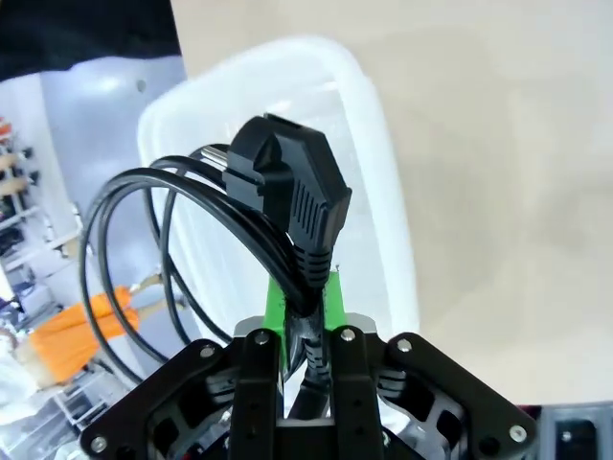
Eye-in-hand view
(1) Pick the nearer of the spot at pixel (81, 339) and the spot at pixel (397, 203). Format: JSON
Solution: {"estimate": "spot at pixel (397, 203)"}
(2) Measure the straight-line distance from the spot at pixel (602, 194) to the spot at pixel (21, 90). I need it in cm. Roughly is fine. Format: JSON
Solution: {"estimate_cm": 420}
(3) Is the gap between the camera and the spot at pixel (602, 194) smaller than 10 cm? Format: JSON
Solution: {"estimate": false}
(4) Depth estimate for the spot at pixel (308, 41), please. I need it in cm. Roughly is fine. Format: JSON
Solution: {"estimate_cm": 18}
